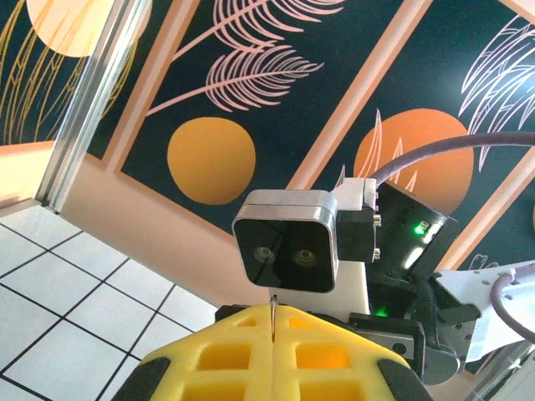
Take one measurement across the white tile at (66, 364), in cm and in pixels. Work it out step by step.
Real size ≈ 9.4 cm
Opposite edges: (33, 347), (103, 385)
Apparent size = √((103 − 33)² + (385 − 347)²) = 80 px
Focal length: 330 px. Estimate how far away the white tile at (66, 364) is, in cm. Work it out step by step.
Distance = focal length × real size / apparent size = 330 × 9.4 / 80 = 38.8 cm
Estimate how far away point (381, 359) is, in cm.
6.3
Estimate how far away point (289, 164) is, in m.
0.652
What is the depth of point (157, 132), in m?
0.651
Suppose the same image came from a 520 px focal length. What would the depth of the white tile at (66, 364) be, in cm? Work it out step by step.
Distance = focal length × real size / apparent size = 520 × 9.4 / 80 = 61.1 cm
